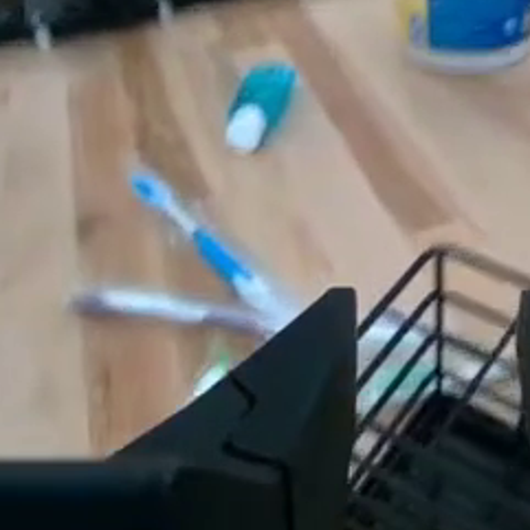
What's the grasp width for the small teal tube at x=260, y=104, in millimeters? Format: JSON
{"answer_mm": 39}
